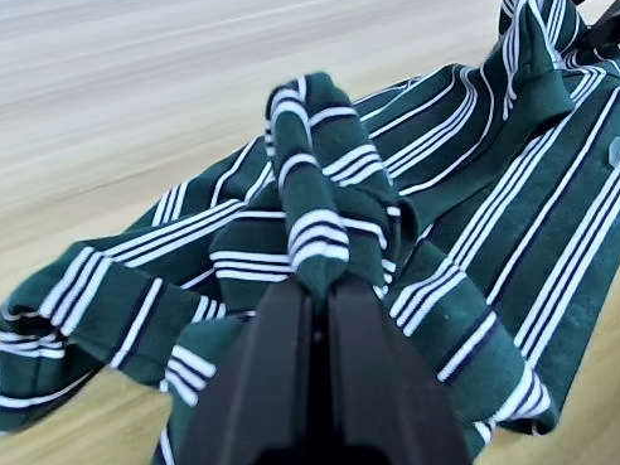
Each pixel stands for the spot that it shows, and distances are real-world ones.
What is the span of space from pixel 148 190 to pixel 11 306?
0.12 metres

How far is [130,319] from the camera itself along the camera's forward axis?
11.9 centimetres

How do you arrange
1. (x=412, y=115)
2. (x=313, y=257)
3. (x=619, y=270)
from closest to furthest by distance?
(x=313, y=257)
(x=619, y=270)
(x=412, y=115)

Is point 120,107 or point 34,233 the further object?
point 120,107

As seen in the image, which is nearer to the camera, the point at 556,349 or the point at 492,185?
the point at 556,349

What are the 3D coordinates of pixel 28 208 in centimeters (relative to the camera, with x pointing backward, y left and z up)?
(-20.8, 15.8, 1.3)

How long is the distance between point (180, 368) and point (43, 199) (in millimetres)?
183

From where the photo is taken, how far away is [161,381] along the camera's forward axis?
0.11 m

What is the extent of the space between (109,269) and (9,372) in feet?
0.16

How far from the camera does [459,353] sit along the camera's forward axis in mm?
115

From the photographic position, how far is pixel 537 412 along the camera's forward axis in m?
0.12

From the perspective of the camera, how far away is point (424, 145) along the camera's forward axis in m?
0.22

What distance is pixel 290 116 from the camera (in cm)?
12.2

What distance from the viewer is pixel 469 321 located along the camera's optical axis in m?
0.12

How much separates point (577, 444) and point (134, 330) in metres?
0.14

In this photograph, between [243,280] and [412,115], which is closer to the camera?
[243,280]

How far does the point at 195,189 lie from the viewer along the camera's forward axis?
0.19 metres

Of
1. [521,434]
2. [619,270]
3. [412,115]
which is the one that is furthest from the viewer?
[412,115]

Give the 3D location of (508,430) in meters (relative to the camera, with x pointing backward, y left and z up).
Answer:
(-0.119, -0.063, -0.063)

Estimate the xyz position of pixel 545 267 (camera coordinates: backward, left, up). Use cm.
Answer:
(-16.0, -9.5, -1.5)

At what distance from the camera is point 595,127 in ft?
0.71

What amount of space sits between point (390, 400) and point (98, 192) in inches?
8.55

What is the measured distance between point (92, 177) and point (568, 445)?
26.0cm
